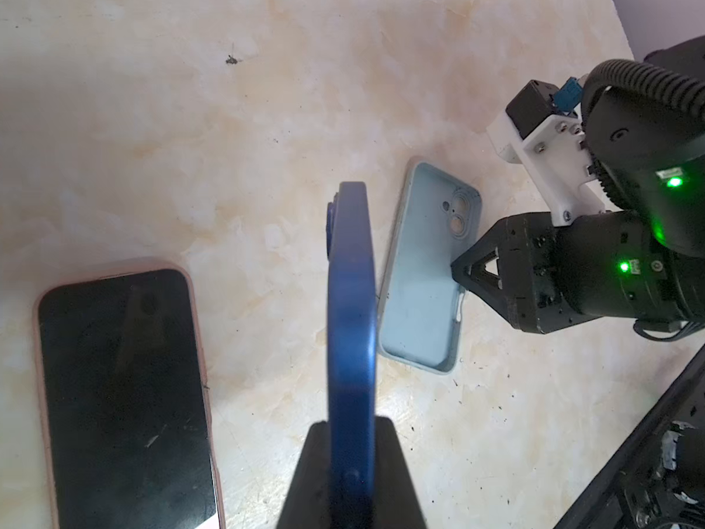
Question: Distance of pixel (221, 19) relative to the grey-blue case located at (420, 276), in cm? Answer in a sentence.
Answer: The straight-line distance between the grey-blue case located at (420, 276) and pixel (221, 19) is 23.1 cm.

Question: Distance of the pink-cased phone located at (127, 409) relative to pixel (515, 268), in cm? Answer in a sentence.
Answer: The straight-line distance between pixel (515, 268) and the pink-cased phone located at (127, 409) is 22.5 cm.

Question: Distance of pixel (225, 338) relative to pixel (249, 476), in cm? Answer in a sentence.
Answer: The straight-line distance between pixel (249, 476) and pixel (225, 338) is 7.7 cm.

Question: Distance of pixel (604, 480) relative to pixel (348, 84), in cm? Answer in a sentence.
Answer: The straight-line distance between pixel (348, 84) and pixel (604, 480) is 41.0 cm.

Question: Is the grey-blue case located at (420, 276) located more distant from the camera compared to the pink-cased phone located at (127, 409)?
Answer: Yes.

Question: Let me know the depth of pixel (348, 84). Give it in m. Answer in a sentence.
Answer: The distance between the lens and pixel (348, 84) is 0.303 m.

